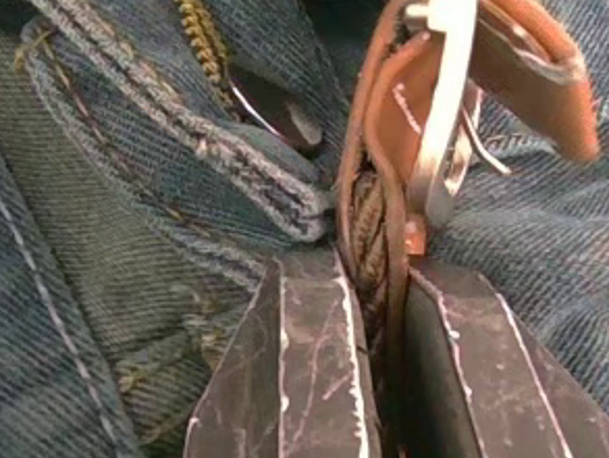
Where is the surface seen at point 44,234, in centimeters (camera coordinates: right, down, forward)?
(-3.7, 0.1, 11.8)

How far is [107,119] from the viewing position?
4.53 inches

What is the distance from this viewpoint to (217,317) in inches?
4.42

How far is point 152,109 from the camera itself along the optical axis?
104mm

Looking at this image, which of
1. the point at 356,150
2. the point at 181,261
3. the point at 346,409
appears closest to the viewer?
the point at 346,409

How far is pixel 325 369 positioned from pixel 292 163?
0.04 m

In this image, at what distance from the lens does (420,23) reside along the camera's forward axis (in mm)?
92

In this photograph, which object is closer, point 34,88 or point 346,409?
point 346,409

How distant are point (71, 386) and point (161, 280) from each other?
0.059 feet

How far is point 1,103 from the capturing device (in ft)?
0.40

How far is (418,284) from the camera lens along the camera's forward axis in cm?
8.5

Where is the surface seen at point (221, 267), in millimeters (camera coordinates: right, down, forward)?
(-11, 5, 112)

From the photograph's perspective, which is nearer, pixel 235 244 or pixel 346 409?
pixel 346 409

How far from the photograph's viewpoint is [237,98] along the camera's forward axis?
4.34 inches

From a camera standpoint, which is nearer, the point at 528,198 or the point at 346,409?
the point at 346,409

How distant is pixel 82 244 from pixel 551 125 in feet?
0.22

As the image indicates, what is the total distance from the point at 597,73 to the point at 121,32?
8.1 cm

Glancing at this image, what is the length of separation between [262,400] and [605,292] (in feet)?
0.26

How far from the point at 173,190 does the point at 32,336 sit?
2.7cm

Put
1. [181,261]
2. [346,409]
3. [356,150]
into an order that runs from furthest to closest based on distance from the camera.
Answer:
[181,261]
[356,150]
[346,409]

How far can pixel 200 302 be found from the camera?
0.11 m

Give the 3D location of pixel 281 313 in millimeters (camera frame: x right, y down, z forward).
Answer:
(-2, 8, 75)

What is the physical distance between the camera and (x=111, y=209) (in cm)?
11.7
